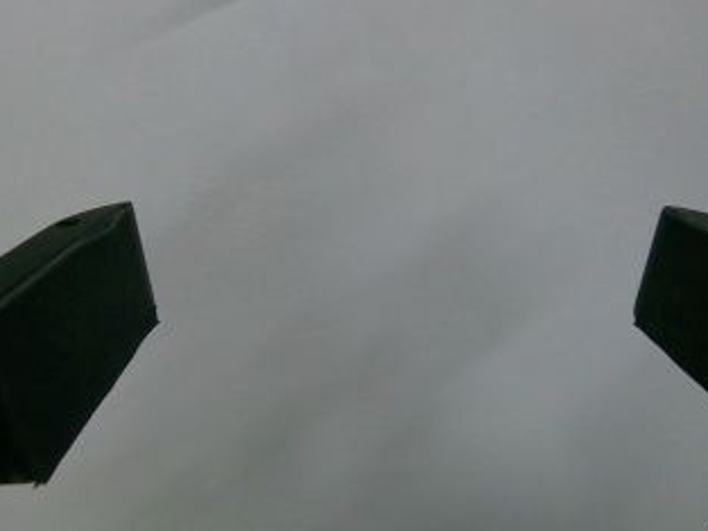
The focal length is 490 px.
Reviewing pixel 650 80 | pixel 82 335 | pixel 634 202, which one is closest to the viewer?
pixel 82 335

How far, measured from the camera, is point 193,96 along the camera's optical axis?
0.689ft

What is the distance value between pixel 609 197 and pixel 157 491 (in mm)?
190

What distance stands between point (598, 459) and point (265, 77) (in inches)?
7.62

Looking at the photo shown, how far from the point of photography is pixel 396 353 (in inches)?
6.54

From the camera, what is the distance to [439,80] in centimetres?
21.1

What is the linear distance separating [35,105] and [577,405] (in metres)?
0.242

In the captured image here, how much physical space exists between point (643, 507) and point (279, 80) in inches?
8.13

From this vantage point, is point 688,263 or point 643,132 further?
point 643,132

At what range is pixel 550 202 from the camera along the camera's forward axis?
0.188 m

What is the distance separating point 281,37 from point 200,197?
87 millimetres

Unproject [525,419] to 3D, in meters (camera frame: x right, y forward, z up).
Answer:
(0.056, 0.157, -0.050)

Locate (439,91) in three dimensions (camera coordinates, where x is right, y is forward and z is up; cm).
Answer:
(3.7, 20.9, 7.5)

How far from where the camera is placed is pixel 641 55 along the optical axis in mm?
216

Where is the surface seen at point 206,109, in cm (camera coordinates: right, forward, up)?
(-6.2, 20.7, 6.5)

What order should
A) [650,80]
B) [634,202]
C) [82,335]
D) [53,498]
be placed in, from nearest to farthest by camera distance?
[82,335], [53,498], [634,202], [650,80]

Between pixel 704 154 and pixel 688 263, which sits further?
pixel 704 154

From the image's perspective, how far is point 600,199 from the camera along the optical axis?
0.188 metres

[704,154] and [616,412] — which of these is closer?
[616,412]

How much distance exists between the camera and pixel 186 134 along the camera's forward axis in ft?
0.665

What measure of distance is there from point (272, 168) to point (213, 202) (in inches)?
1.04

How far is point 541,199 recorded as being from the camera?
18.8 centimetres

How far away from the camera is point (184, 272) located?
0.179 meters
